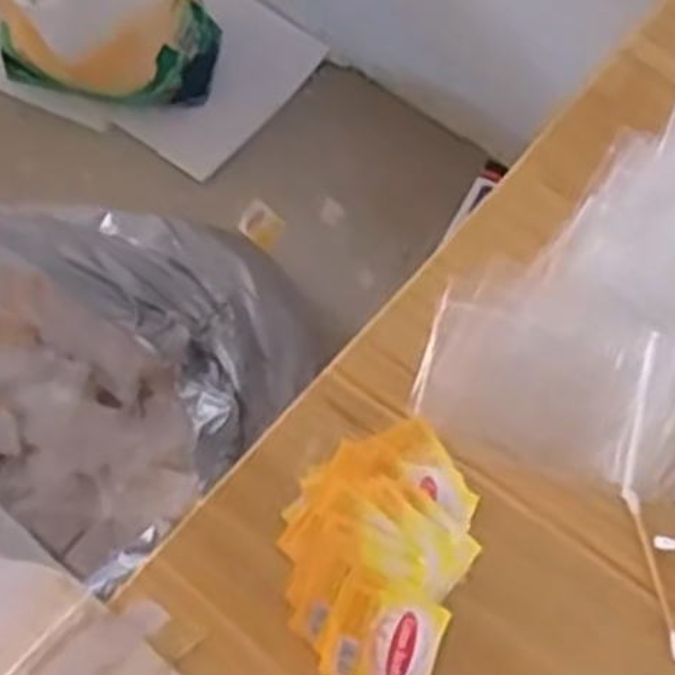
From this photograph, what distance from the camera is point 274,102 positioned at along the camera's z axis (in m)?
1.526

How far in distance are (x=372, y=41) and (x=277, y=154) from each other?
0.196 m

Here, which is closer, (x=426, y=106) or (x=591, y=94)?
(x=591, y=94)

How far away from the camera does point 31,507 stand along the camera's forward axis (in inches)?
45.42

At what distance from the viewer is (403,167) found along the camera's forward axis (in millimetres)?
1479

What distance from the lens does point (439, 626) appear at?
1.520 ft

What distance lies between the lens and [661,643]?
47.6cm

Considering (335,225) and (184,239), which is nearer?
(184,239)

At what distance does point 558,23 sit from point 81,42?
1.968 feet

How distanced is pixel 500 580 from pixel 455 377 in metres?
0.095

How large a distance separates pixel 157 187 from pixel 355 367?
1.075 meters

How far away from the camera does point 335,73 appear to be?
1.500m

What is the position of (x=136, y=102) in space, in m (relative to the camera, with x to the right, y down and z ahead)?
(-0.274, -0.321, 1.504)

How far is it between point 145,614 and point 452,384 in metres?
0.175

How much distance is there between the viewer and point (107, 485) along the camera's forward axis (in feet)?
3.823

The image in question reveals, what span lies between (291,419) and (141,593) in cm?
10.4

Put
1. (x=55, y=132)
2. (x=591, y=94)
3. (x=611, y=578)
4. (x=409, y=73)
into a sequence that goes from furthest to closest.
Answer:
(x=55, y=132) > (x=409, y=73) > (x=591, y=94) > (x=611, y=578)

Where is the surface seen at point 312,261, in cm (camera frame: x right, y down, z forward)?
(-3.4, -10.0, 146.8)

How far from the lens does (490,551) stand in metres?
0.502

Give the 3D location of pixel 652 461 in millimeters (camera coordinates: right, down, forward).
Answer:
(140, 55, 503)

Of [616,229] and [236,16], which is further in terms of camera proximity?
[236,16]

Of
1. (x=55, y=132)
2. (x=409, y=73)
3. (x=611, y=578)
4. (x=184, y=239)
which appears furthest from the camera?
(x=55, y=132)

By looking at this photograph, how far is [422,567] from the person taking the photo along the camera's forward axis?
0.468 m
